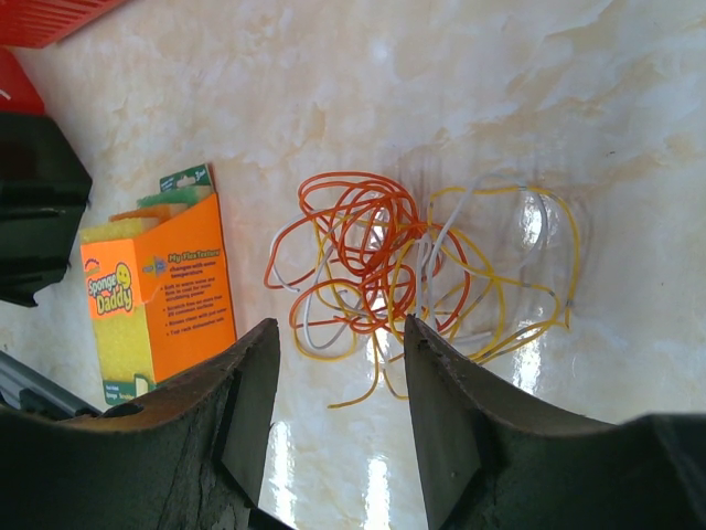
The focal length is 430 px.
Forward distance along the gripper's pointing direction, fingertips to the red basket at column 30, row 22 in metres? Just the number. 0.295
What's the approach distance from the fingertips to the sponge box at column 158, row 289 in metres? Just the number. 0.079
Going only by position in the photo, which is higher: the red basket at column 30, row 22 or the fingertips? the red basket at column 30, row 22
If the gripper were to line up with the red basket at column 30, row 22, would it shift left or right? left
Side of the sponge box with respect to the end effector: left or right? left
